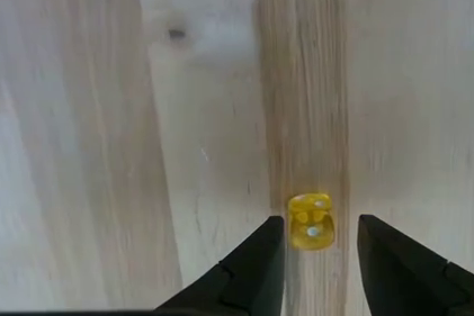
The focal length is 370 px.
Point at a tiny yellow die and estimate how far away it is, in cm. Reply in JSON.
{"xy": [310, 222], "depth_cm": 11.8}
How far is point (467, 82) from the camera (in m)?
0.110
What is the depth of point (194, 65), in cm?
10.8
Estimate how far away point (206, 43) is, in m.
0.106
